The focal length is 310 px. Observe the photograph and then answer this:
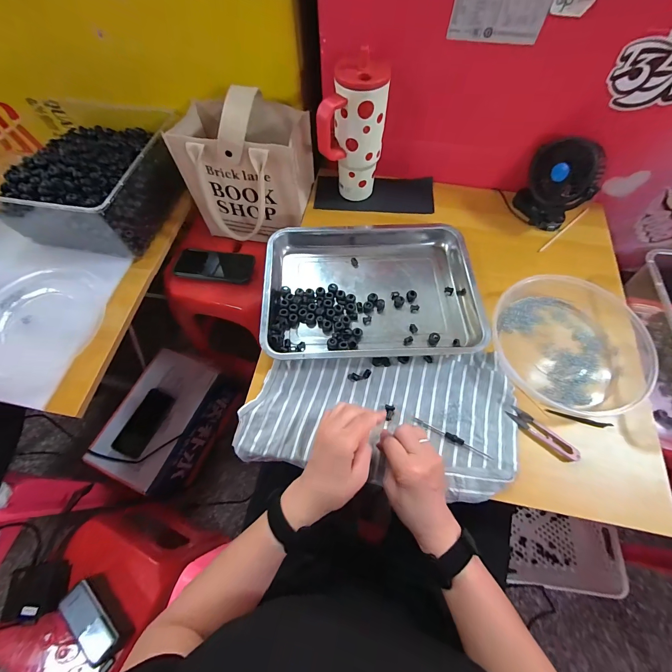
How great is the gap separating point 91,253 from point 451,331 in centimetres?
69.9

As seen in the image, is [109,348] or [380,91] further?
[109,348]

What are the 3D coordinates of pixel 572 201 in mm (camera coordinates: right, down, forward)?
(414, -235, 547)

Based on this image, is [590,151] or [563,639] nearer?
[590,151]

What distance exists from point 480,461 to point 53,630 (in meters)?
0.794

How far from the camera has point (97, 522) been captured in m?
0.641

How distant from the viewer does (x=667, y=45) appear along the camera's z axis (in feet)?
1.395

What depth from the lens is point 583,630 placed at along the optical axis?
76.7 centimetres

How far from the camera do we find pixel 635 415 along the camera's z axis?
0.453 m

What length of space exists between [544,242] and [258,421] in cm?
60.8

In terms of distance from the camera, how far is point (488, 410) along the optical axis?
0.461 m

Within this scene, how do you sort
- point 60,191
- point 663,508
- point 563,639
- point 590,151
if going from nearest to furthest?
1. point 663,508
2. point 590,151
3. point 60,191
4. point 563,639

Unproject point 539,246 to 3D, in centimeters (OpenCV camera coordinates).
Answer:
(38.3, -16.9, 58.9)

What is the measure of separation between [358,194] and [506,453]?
0.526m

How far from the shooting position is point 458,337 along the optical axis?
502mm

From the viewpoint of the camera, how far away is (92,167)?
0.581 meters

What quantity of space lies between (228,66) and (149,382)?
1.120m

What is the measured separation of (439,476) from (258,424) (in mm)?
254

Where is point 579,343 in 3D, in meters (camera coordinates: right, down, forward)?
(0.389, 0.012, 0.499)

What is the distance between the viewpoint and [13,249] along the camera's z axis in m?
0.631

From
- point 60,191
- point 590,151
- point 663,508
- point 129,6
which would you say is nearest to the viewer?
point 663,508

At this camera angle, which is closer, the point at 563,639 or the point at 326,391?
the point at 326,391

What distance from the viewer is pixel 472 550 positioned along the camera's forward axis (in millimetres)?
346
